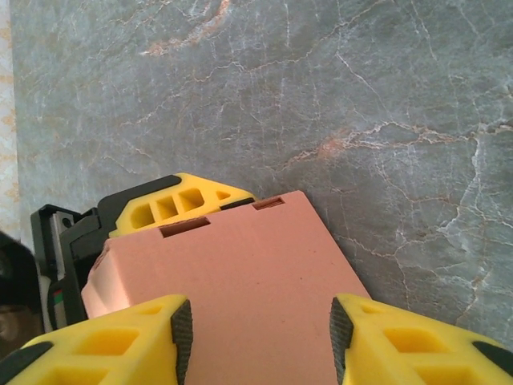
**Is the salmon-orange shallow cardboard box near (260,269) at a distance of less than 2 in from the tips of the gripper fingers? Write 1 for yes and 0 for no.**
1

